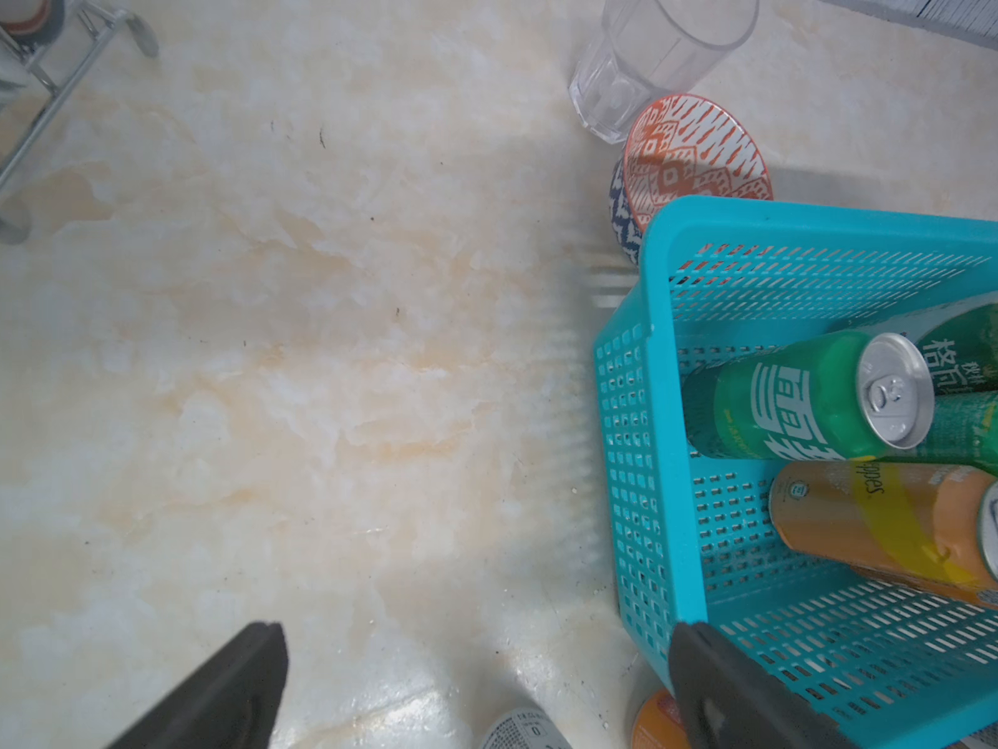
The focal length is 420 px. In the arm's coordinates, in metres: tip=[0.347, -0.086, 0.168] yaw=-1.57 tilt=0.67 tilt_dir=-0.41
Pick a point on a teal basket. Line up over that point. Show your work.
Teal basket: at (914, 666)
Where the gripper would land: (384, 523)
Error right in the picture ≈ 0.305 m
Error up in the picture ≈ -0.082 m
Picture right, in the arm's axes = (cos(yaw), sin(yaw)) = (cos(-1.57), sin(-1.57)) = (0.001, -1.000)
Picture up, in the arm's axes = (-sin(yaw), cos(yaw)) = (1.000, 0.001)
Move = error right × picture right + error up × picture up = 0.305 × (0.001, -1.000) + (-0.082) × (1.000, 0.001) = (-0.082, -0.305) m
Goal = tip + move = (0.347, -0.086) + (-0.082, -0.305) = (0.265, -0.391) m
Length of the move = √((-0.082)² + (-0.305)²) = 0.316 m
Lined up before the move (within 0.02 m)? 0.316 ≥ 0.02, so no
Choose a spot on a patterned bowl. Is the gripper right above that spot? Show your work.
Patterned bowl: at (690, 149)
Where the gripper would land: (384, 523)
Error right in the picture ≈ 0.190 m
Error up in the picture ≈ 0.223 m
Picture right, in the arm's axes = (cos(yaw), sin(yaw)) = (cos(-1.57), sin(-1.57)) = (0.001, -1.000)
Picture up, in the arm's axes = (-sin(yaw), cos(yaw)) = (1.000, 0.001)
Move = error right × picture right + error up × picture up = 0.190 × (0.001, -1.000) + 0.223 × (1.000, 0.001) = (0.223, -0.190) m
Goal = tip + move = (0.347, -0.086) + (0.223, -0.190) = (0.570, -0.276) m
Length of the move = √(0.223² + (-0.190)²) = 0.293 m
Lined up (within 0.02 m)? 0.293 ≥ 0.02, so no
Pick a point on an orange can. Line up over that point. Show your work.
Orange can: at (939, 523)
Where the gripper would land: (384, 523)
Error right in the picture ≈ 0.280 m
Error up in the picture ≈ 0.001 m
Picture right, in the arm's axes = (cos(yaw), sin(yaw)) = (cos(-1.57), sin(-1.57)) = (0.001, -1.000)
Picture up, in the arm's axes = (-sin(yaw), cos(yaw)) = (1.000, 0.001)
Move = error right × picture right + error up × picture up = 0.280 × (0.001, -1.000) + 0.001 × (1.000, 0.001) = (0.001, -0.280) m
Goal = tip + move = (0.347, -0.086) + (0.001, -0.280) = (0.348, -0.366) m
Length of the move = √(0.001² + (-0.280)²) = 0.280 m
Lined up before the move (within 0.02 m)? 0.280 ≥ 0.02, so no
